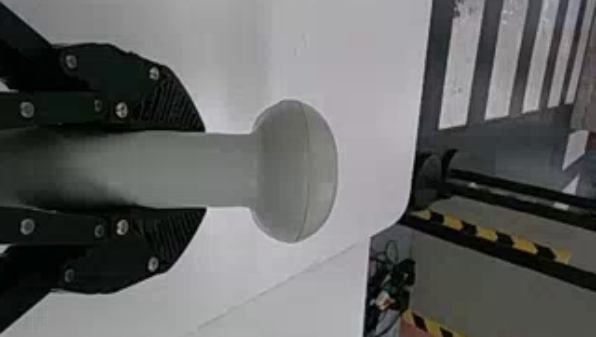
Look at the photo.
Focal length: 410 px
### If I drew a straight line from pixel (397, 4) to pixel (418, 300), how long would it be? I need it in meters. Answer in a sentence.
A string stretched from pixel (397, 4) to pixel (418, 300) would measure 2.22 m.

### Answer this for the image: pixel (460, 60) closer to the camera than pixel (505, 127)?
yes

### Would pixel (397, 4) be farther from the viewpoint than pixel (209, 4)?
yes

### Which one is less deep in the scene, pixel (418, 300) or pixel (244, 269)? Answer in a sentence.
Looking at pixel (418, 300) and pixel (244, 269), the camera sits closer to pixel (244, 269).

### Estimate the distance that separates pixel (209, 4) and pixel (474, 196). I need it in meters. Answer in a sentence.
As the crow flies, pixel (209, 4) to pixel (474, 196) is 2.05 m.

### Please report the distance between the lens and pixel (474, 196). I need it in meters. Answer in a sentence.
In this image, the depth of pixel (474, 196) is roughly 2.05 m.

### Give the 3D distance separating pixel (460, 60) and pixel (244, 269). I need it in meters. Answer in a sentence.
The vector from pixel (460, 60) to pixel (244, 269) has a length of 2.29 m.

